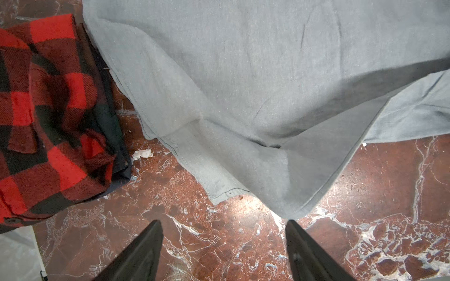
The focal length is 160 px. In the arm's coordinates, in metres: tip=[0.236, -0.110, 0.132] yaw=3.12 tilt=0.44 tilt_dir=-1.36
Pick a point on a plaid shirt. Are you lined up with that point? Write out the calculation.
Plaid shirt: at (57, 159)
Spot straight below the gripper: (232, 177)
Offset right in the picture ≈ -0.170 m
Offset up in the picture ≈ 0.031 m
Picture right, in the arm's axes = (cos(yaw), sin(yaw)) = (cos(3.12), sin(3.12)) = (-1.000, 0.022)
Picture up, in the arm's axes = (-sin(yaw), cos(yaw)) = (-0.022, -1.000)
Move = offset right × picture right + offset up × picture up = -0.170 × (-1.000, 0.022) + 0.031 × (-0.022, -1.000) = (0.169, -0.035) m
Goal = tip + move = (0.236, -0.110) + (0.169, -0.035) = (0.405, -0.145) m
Length of the move = √(0.169² + (-0.035)²) = 0.173 m
Lined up (within 0.02 m)? 0.173 ≥ 0.02, so no
